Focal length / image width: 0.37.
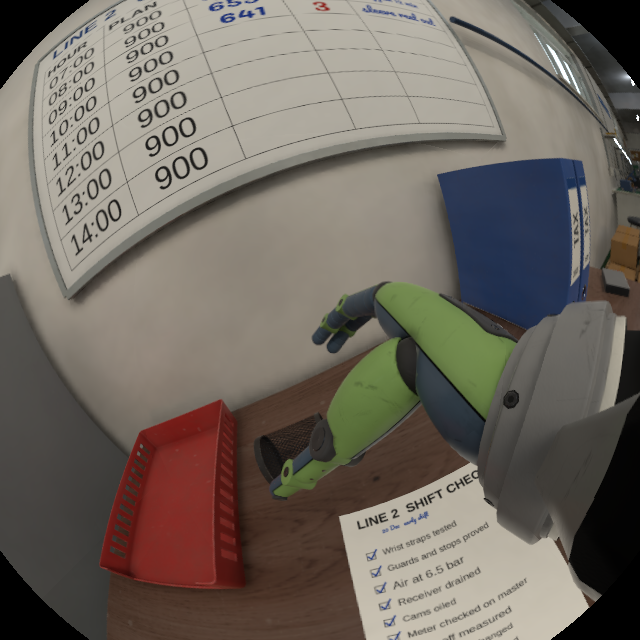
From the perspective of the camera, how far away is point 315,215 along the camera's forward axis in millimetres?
405

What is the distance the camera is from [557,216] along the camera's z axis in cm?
19.8

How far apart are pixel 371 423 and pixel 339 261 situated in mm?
396

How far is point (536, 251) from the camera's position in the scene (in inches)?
10.46

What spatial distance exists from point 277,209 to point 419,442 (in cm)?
43.5

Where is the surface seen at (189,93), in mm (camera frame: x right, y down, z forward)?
(-239, -416, 244)

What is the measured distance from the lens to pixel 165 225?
329mm

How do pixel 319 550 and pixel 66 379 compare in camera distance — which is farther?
pixel 66 379

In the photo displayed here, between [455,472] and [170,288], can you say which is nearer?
[455,472]

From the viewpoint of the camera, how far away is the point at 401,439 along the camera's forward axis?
0.294 meters

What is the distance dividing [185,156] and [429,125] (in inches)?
20.14

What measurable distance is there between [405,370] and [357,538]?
0.850ft

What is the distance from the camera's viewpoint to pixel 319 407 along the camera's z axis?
16.29 inches

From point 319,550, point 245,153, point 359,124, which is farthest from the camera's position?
point 359,124

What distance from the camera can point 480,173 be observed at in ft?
0.980

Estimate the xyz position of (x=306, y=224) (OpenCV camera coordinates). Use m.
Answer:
(-0.024, -0.173, 0.407)

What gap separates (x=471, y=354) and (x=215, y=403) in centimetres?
47.4

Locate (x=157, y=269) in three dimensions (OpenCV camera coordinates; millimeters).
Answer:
(-299, -93, 360)

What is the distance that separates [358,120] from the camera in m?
0.342

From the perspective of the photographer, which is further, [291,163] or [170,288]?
[170,288]

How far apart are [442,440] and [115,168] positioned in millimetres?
700

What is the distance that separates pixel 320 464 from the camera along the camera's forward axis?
0.330 ft

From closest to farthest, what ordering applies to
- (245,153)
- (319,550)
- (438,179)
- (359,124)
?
(319,550) < (245,153) < (359,124) < (438,179)
